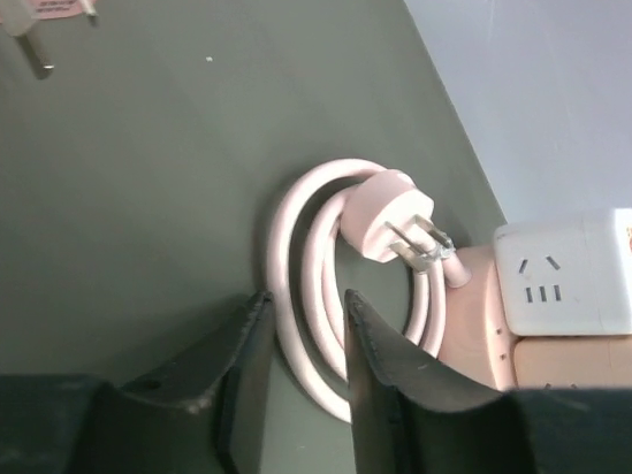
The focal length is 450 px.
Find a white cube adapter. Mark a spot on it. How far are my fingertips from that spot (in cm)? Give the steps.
Where the fingertips would meet: at (306, 301), depth ≈ 14.9 cm
White cube adapter: at (576, 274), depth ≈ 20.2 cm
Ahead = object depth − fingertip depth = 20.2 − 14.9 = 5.3 cm
Right of the fingertips ≈ 12.2 cm
Down from the fingertips ≈ -0.5 cm
Straight-line distance = √(ahead² + right² + down²) = √(5.3² + 12.2² + (-0.5)²) = 13.3 cm
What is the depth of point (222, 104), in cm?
15.4
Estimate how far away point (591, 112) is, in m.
0.316
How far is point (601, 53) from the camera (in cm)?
29.0
